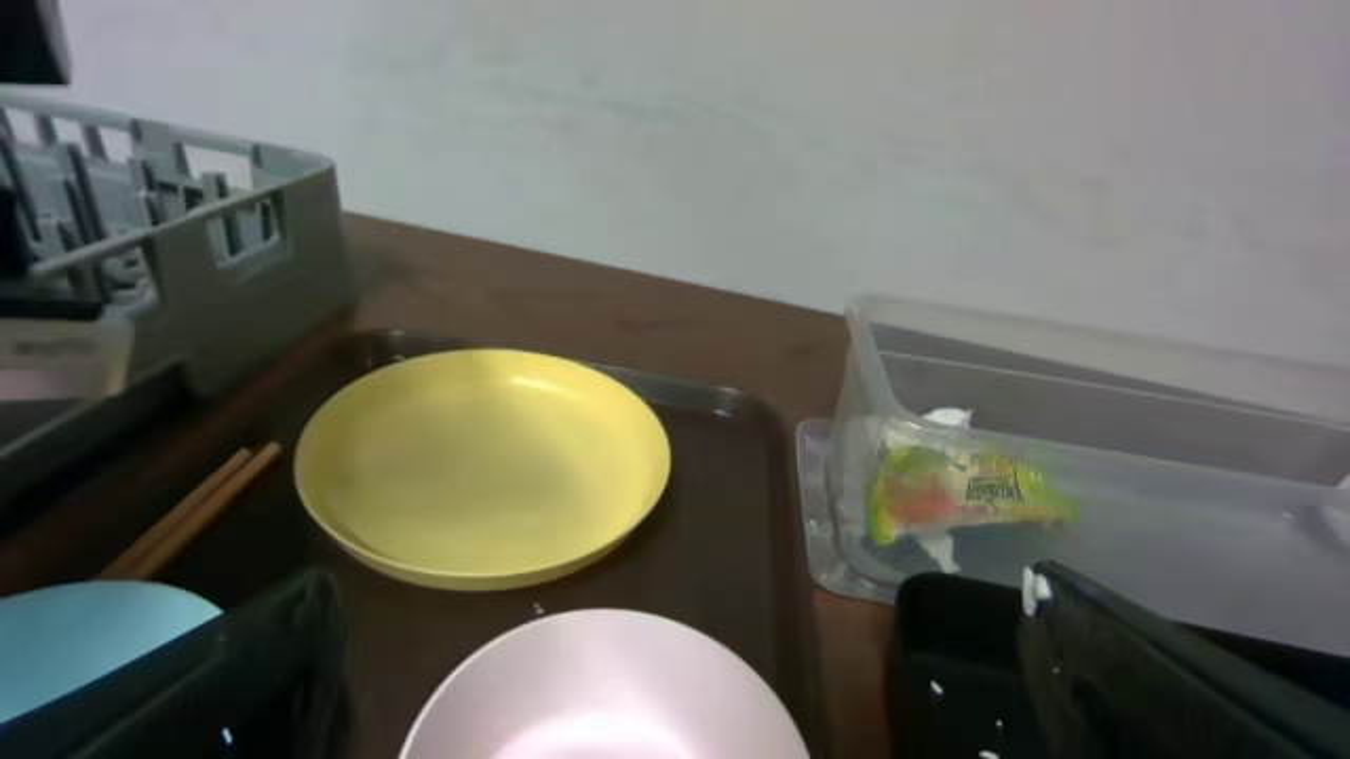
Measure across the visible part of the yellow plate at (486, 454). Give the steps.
Real span ~ 17.9 cm
Opposite edges: (296, 470), (667, 470)
Span in pixels = 667 - 296 = 371 px
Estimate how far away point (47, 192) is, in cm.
49.3
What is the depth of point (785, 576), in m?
0.328
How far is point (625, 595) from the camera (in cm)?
30.5
